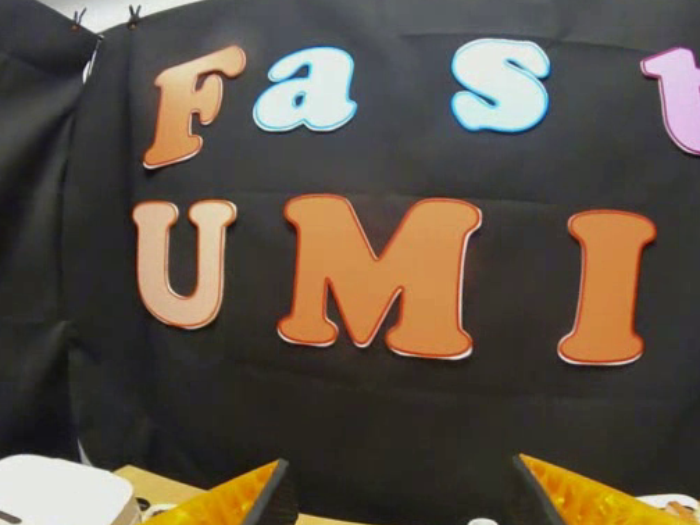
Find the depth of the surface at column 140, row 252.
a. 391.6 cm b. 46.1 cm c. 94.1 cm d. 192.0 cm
c.
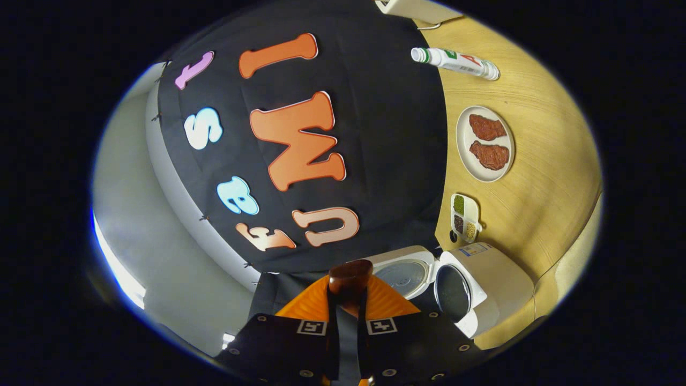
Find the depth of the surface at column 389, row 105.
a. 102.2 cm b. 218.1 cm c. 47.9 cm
c.
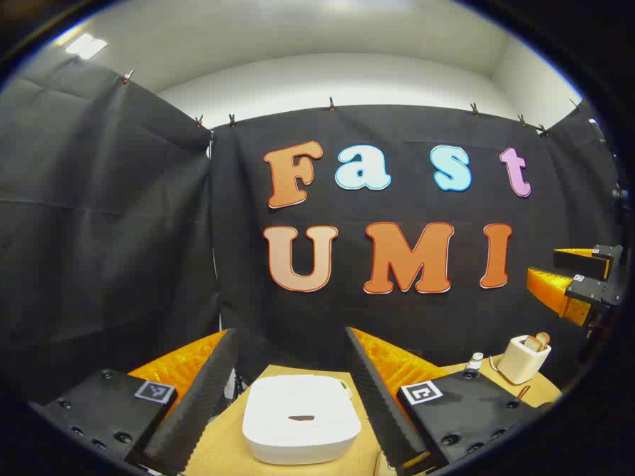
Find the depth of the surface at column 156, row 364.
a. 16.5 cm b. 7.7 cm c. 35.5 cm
b.
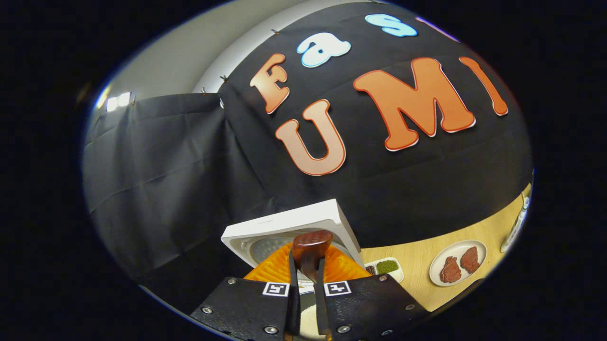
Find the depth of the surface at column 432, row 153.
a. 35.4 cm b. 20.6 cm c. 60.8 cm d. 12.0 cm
a.
